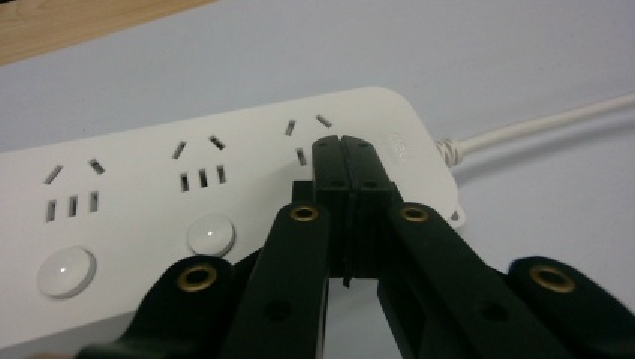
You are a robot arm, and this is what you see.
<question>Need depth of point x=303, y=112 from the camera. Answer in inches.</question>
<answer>5.2 inches.</answer>
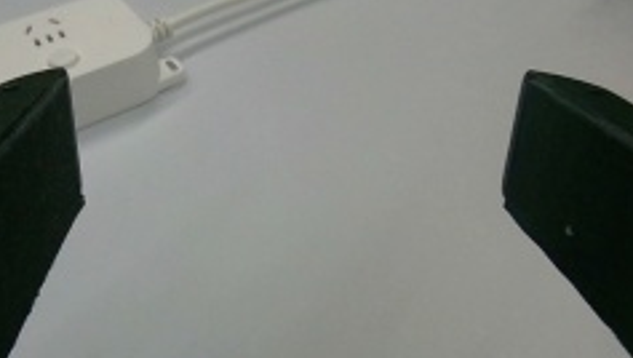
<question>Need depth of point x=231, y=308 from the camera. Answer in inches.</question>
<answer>8.6 inches.</answer>
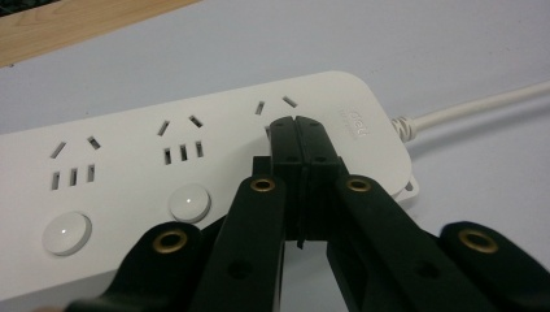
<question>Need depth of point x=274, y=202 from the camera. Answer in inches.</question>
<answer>2.8 inches.</answer>
